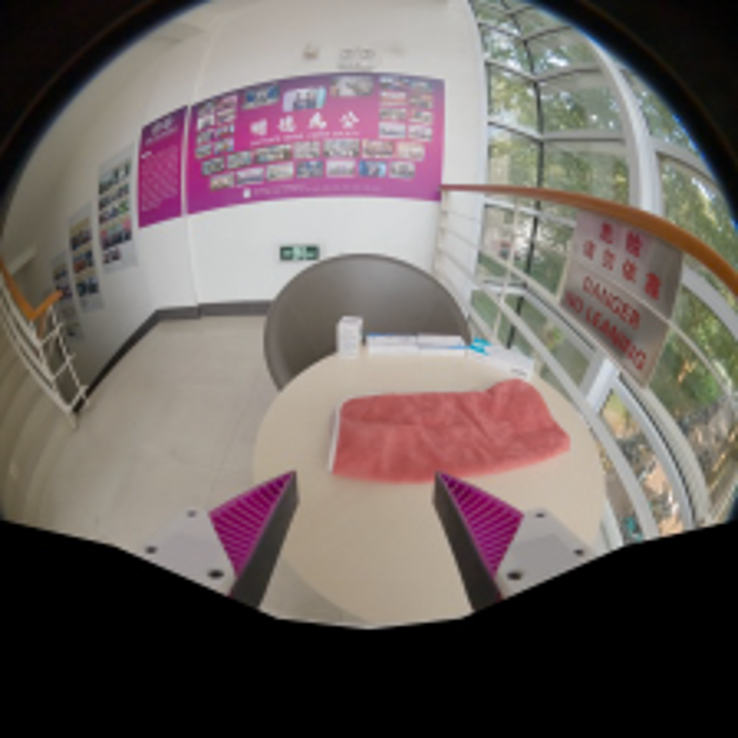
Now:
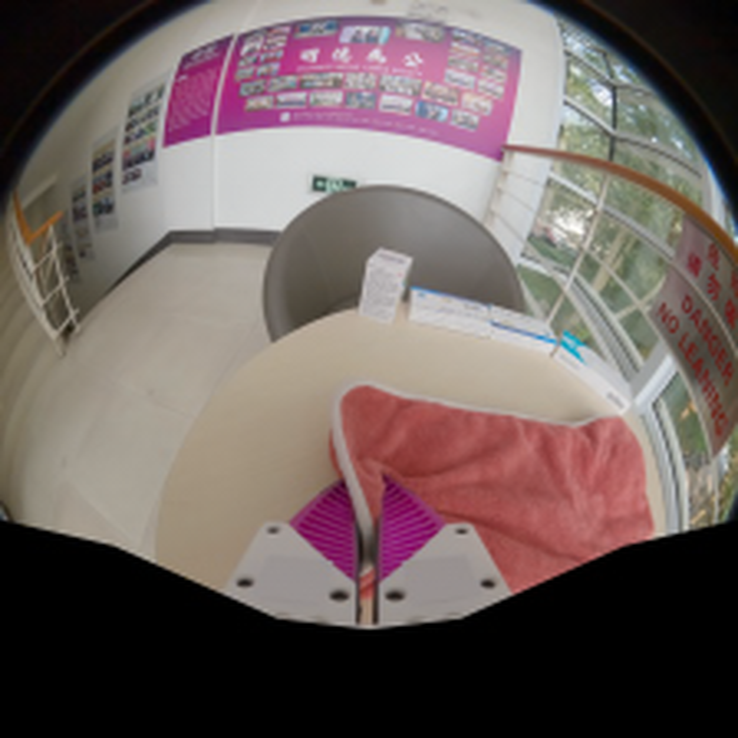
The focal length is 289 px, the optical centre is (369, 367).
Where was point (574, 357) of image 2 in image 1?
[481, 353]
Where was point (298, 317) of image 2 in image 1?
[295, 369]
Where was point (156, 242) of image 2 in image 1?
[144, 321]
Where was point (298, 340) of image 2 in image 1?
[308, 375]
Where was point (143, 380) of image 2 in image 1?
[162, 444]
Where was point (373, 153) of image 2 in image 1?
[329, 218]
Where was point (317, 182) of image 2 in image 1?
[284, 252]
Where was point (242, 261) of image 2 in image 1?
[229, 333]
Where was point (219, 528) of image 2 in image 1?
[287, 460]
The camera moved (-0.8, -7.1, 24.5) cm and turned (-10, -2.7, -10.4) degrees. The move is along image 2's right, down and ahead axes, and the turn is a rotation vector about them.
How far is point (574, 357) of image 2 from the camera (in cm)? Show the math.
Same point in image 1: (481, 353)
Lens distortion: too large to triangulate
Depth by eye ≈ 33.4 cm
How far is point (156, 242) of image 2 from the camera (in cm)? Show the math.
Same point in image 1: (144, 321)
Lens distortion: too large to triangulate
Depth by eye ≈ 211.8 cm
